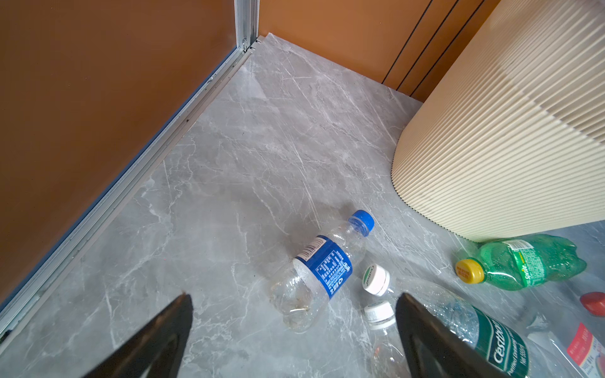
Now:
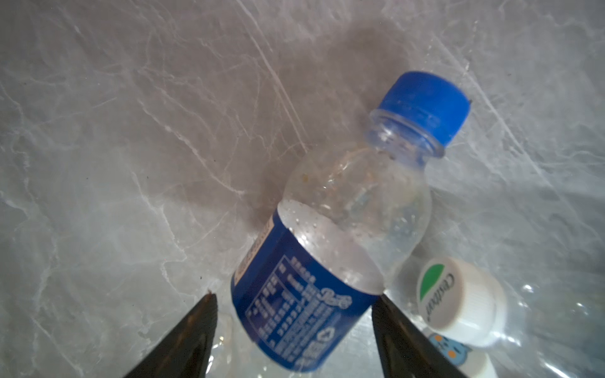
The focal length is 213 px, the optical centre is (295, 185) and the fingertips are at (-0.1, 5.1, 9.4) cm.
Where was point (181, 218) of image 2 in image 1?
[254, 240]
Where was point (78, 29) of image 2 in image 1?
[237, 158]
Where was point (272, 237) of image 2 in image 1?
[326, 244]
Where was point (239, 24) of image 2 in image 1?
[299, 177]
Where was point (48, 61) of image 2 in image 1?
[217, 163]
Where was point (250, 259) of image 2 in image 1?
[315, 251]
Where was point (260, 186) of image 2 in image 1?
[296, 233]
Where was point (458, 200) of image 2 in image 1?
[373, 255]
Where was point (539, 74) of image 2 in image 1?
[390, 218]
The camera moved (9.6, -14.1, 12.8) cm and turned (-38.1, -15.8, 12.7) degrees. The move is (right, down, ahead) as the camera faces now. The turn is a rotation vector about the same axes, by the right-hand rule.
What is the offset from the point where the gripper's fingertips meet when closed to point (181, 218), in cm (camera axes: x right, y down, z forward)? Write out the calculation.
In image 1: (254, 240)
Lens distortion: small
Without the rotation = (254, 240) rotated by (38.1, 15.8, -12.7) degrees = (311, 94)
Shift in x = 311 − 181 = 130 px
Pixels from centre = 311 − 295 = 16 px
Depth = (focal length × move right − pixels from centre × move ahead) / shift = (213 × 9.6 − 16 × 12.8) / 130 = (2044.8 − 204.8) / 130 = 1840 / 130 = 14.2 cm
Right of the camera = (x − centre x) × depth / focal length = (181 − 295) × 14.2 / 213 = -7.6 cm
Down from the camera = (y − centre y) × depth / focal length = (218 − 185) × 14.2 / 213 = 2.2 cm
Offset = (right, down, depth) − fingertips = (-7.6, 2.2, 14.2) − (-0.1, 5.1, 9.4) = (-7.5, -2.9, 4.8) cm
Would the fingertips close on that exact spot? no
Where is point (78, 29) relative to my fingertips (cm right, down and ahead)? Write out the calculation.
In image 1: (237, 158)
Lens distortion: small
Without the rotation = (237, 158) rotated by (38.1, 15.8, -12.7) degrees = (264, -9)
Shift in x = 264 − 78 = 186 px
Pixels from centre = 264 − 295 = -31 px
Depth = (focal length × move right − pixels from centre × move ahead) / shift = (213 × 9.6 − (-31) × 12.8) / 186 = (2044.8 − (-396.8)) / 186 = 2441.6 / 186 = 13.1 cm
Right of the camera ≈ -13.4 cm
Down from the camera ≈ -9.0 cm
Offset = (right, down, depth) − fingertips = (-13.4, -9.0, 13.1) − (-0.1, 5.1, 9.4) = (-13.3, -14.1, 3.7) cm
Would the fingertips close on that exact spot? no
